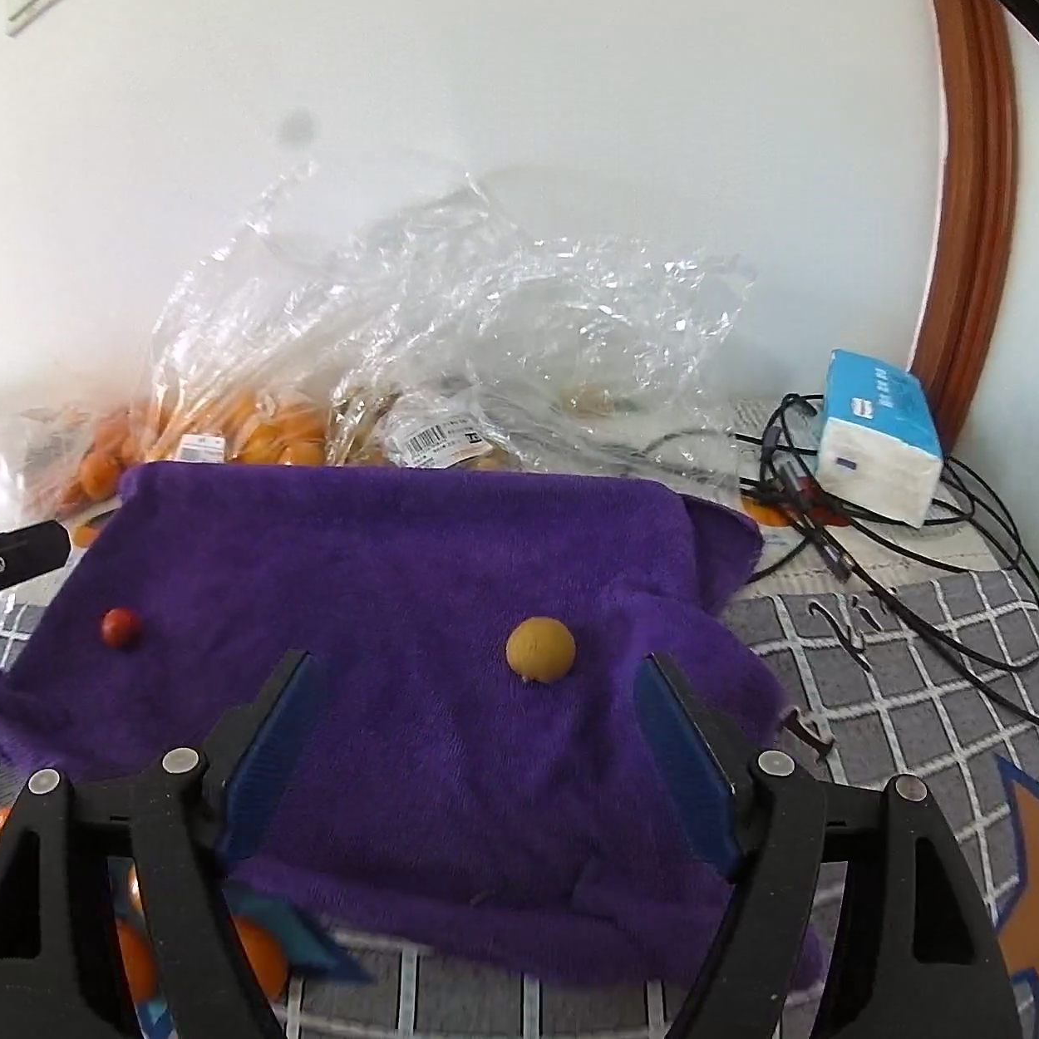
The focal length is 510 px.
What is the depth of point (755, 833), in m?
0.057
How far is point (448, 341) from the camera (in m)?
0.314
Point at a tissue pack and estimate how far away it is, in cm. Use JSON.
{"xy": [880, 441], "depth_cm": 24.1}
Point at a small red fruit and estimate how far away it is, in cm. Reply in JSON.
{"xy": [121, 626], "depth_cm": 22.4}
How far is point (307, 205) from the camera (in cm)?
30.7
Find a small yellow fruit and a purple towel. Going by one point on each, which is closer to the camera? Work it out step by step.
Small yellow fruit: at (541, 649), depth: about 20.0 cm
Purple towel: at (402, 624), depth: about 23.8 cm
Depths: 20.0 < 23.8
Answer: small yellow fruit
